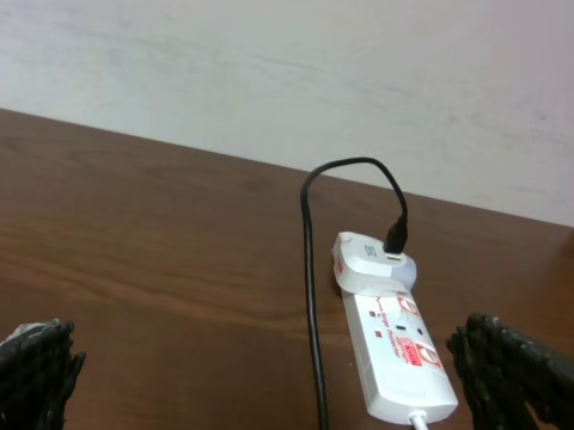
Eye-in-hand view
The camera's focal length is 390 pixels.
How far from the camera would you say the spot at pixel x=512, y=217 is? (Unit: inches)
26.2in
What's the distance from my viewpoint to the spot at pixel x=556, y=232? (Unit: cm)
65.8cm
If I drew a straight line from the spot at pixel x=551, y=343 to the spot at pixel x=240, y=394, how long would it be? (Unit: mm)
327mm
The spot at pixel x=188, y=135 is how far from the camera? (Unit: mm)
600mm
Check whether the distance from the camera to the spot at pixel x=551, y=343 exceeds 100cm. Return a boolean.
False
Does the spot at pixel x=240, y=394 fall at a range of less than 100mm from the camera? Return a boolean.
False
